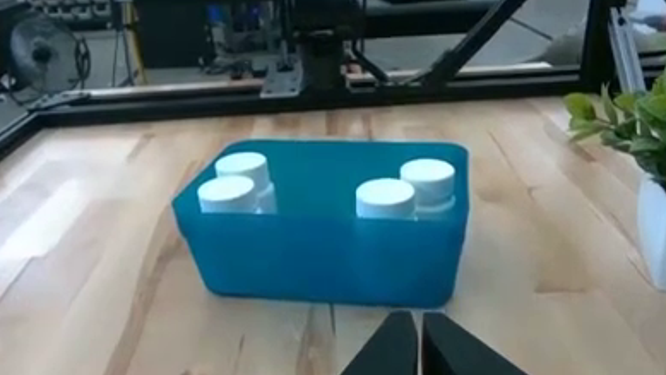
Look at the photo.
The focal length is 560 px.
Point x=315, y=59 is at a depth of 70.0 cm.
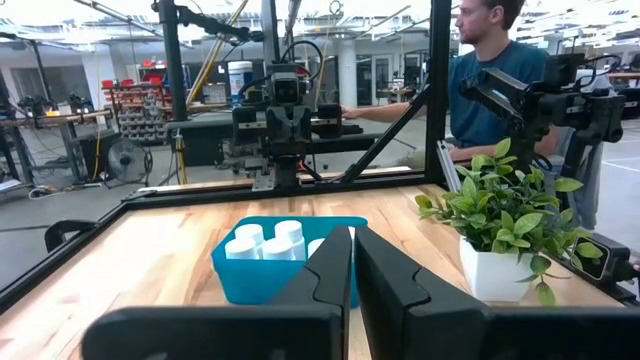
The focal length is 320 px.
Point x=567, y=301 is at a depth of 32.6 cm.
